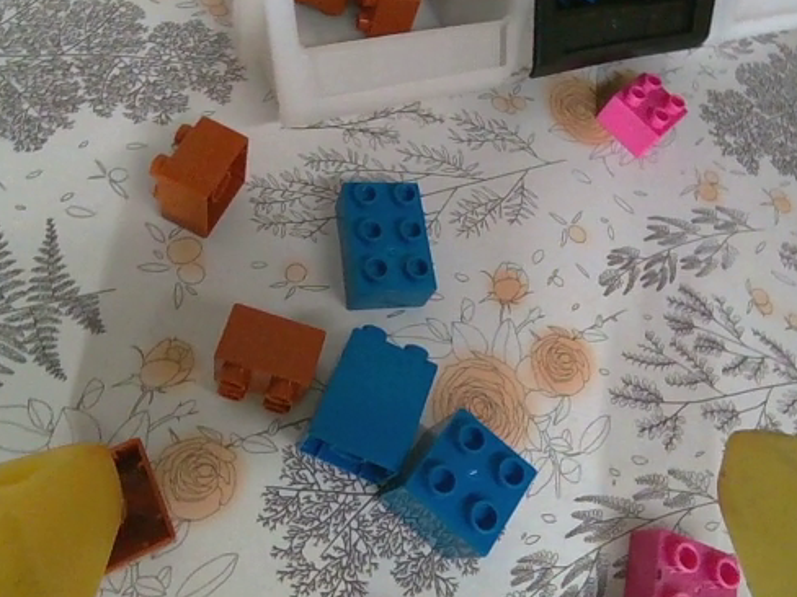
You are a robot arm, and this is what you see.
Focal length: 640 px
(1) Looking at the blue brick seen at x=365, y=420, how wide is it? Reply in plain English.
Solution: I'd estimate 31 mm.
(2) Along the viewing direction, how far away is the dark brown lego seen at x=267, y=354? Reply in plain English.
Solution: The depth is 202 mm.
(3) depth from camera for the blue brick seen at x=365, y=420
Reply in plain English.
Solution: That's 201 mm.
